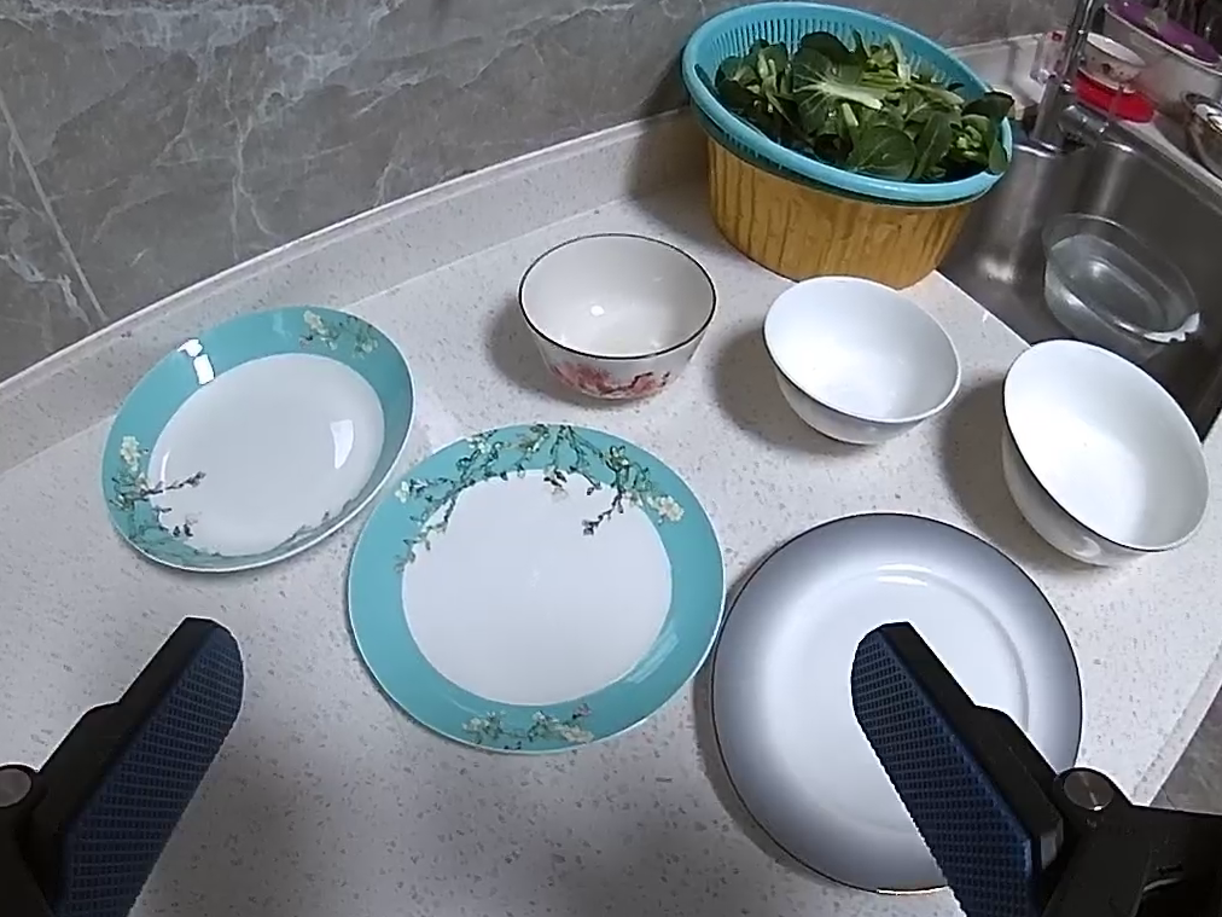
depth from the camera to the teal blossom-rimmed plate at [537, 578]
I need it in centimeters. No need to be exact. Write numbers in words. thirty-six centimetres
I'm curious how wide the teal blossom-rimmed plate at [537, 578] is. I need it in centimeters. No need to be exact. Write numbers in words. eighteen centimetres
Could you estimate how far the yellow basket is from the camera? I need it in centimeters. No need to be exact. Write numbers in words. forty-seven centimetres
